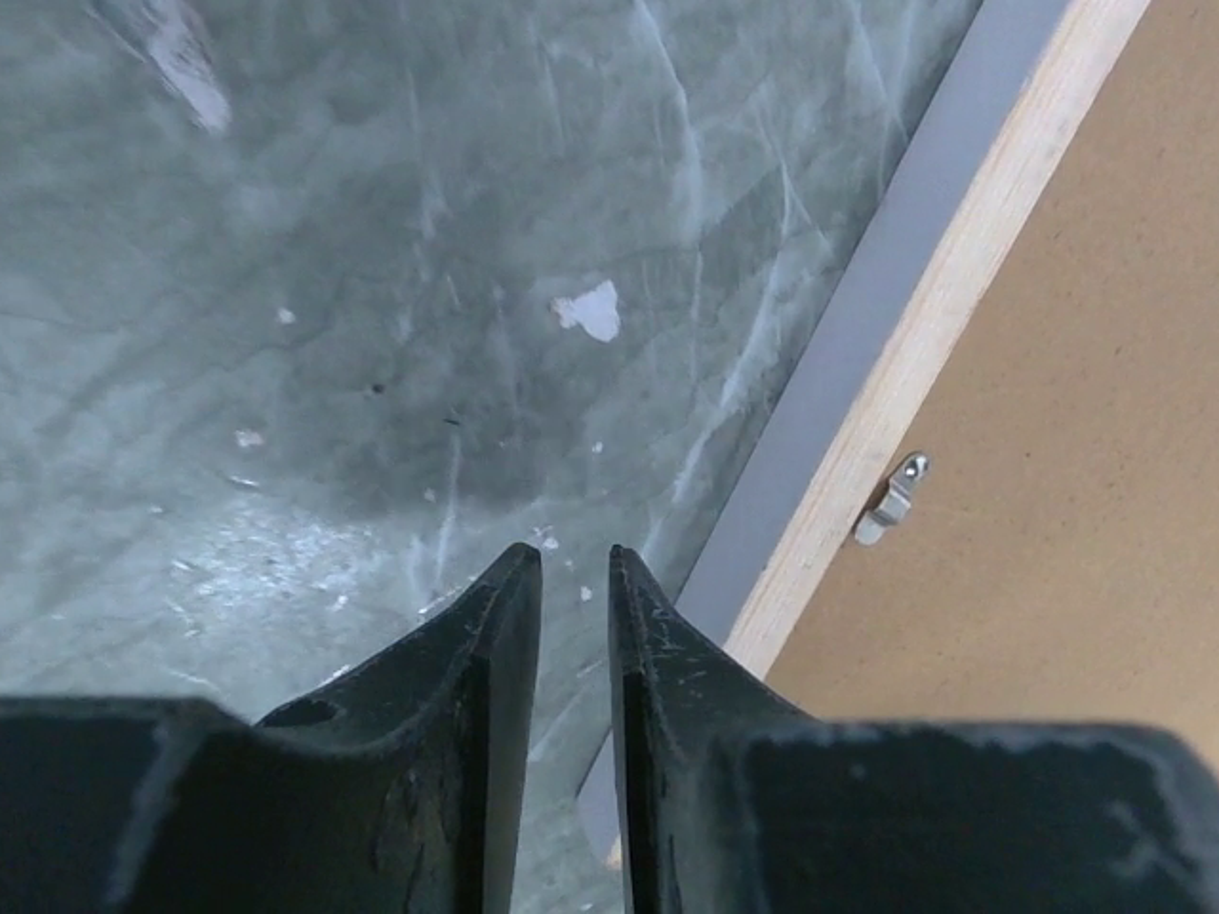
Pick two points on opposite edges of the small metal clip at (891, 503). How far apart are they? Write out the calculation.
Physical size ≈ 2.3 cm
Edge pixels: (865, 543), (924, 454)
Size in the image = sqrt((924 - 865)^2 + (543 - 454)^2) = 107 px
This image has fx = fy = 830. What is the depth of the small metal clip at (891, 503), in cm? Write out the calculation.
Distance = focal length * physical size / size in the image = 830 * 2.3 / 107 = 17.8 cm
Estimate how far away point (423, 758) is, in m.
0.061
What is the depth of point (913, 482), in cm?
17.9
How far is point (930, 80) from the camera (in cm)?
15.0
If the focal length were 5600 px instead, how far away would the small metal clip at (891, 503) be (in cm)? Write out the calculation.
Distance = focal length * physical size / size in the image = 5600 * 2.3 / 107 = 120.4 cm
